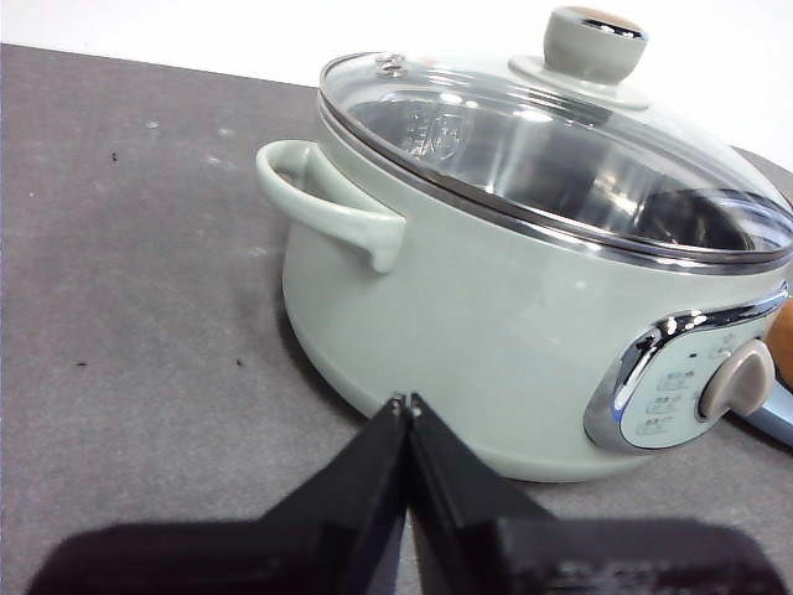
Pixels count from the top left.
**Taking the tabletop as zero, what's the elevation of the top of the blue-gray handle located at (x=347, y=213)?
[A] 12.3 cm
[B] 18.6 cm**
[A]

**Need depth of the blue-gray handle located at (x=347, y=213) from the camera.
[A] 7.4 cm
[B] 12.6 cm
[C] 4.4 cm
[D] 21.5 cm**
[D]

